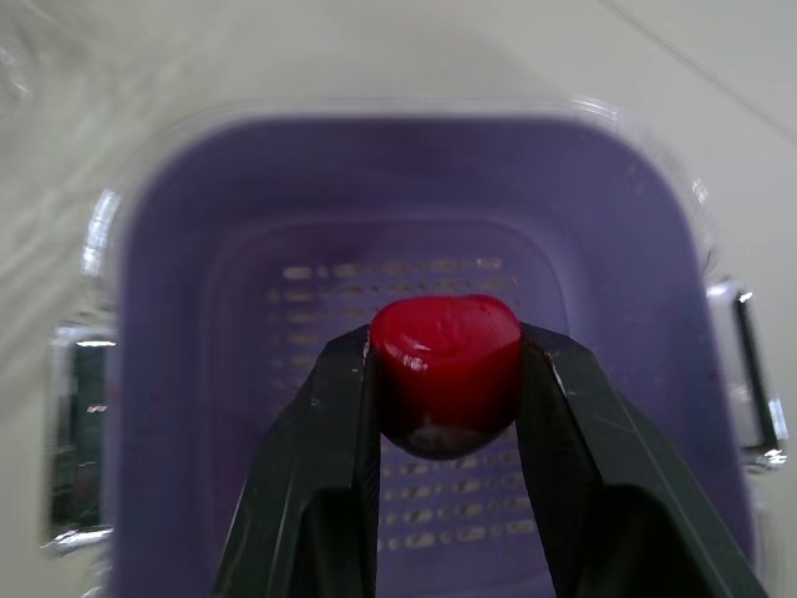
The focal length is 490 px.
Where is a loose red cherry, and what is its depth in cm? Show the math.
Pixel: (445, 371)
Edge pixels: (444, 297), (449, 459)
Apparent size = √((449 − 444)² + (459 − 297)²) = 162 px
Actual size ≈ 2.8 cm
Distance from the camera = focal length × actual size / apparent size = 490 × 2.8 / 162 = 8.5 cm
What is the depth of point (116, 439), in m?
0.102
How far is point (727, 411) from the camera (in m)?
0.128
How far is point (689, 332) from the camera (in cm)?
13.7
